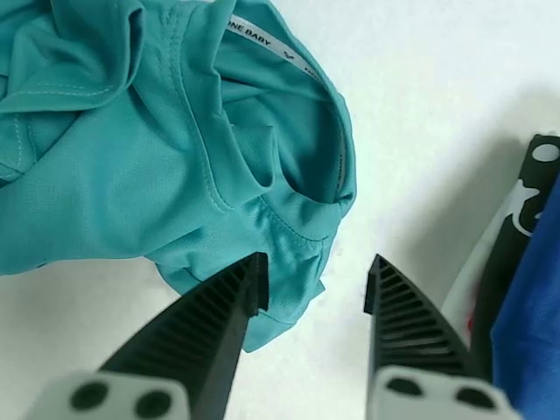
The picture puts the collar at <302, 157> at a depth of 21.3 centimetres.
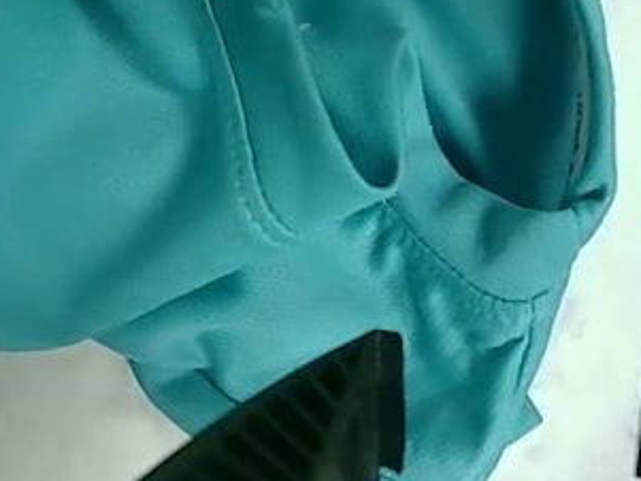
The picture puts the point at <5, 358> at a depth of 23.5 centimetres.
